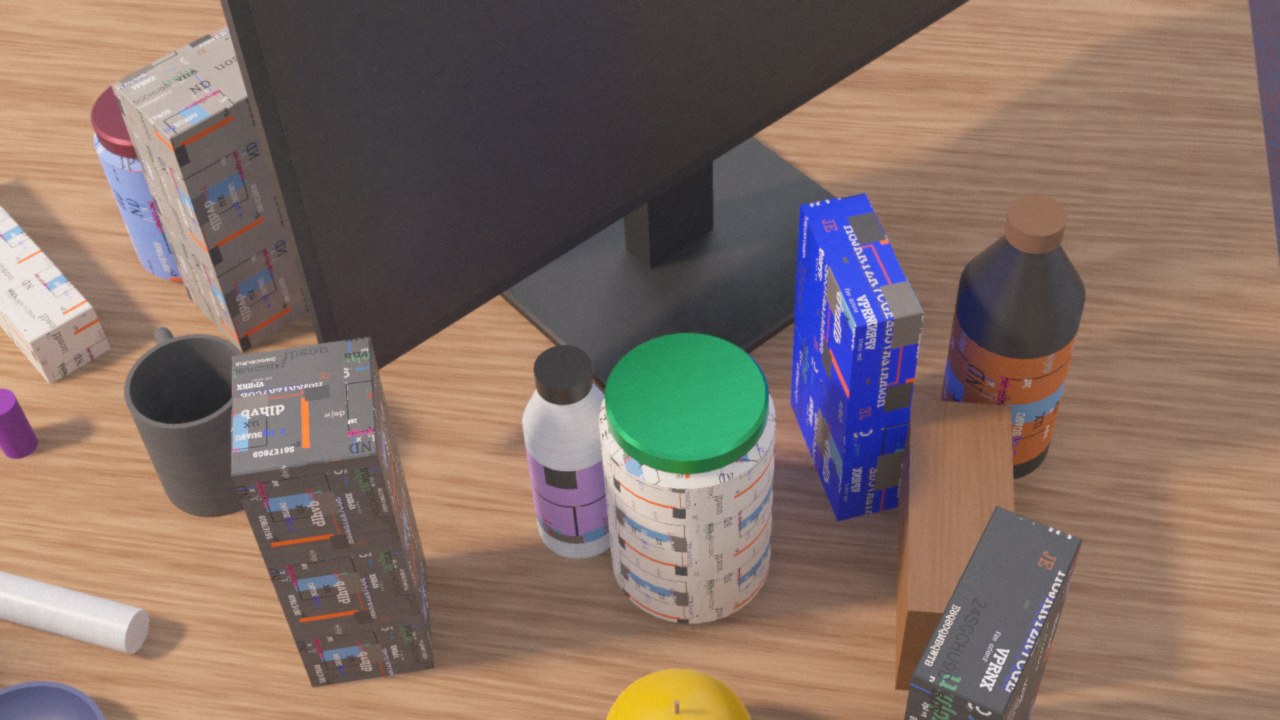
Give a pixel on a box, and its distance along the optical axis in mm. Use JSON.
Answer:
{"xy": [331, 509], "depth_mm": 775}

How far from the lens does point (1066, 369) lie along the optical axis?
908 millimetres

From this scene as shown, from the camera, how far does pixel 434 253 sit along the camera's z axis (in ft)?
2.956

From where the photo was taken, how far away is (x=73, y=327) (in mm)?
1026

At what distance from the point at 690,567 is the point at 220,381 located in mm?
313

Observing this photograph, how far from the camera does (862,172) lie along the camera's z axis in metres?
1.137

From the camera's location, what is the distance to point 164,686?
0.897 metres

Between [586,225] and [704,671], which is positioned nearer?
[704,671]

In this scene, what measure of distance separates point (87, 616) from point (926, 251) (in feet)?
1.855

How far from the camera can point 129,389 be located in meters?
0.924

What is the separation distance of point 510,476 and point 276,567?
20.5 cm

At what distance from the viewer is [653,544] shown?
2.794ft

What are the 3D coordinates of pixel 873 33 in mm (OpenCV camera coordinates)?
(151, -211, 1065)

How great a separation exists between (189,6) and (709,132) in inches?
19.77

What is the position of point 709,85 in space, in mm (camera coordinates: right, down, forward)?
(41, -163, 980)

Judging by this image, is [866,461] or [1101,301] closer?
[866,461]

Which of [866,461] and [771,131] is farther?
[771,131]

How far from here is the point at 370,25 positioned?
0.774 meters
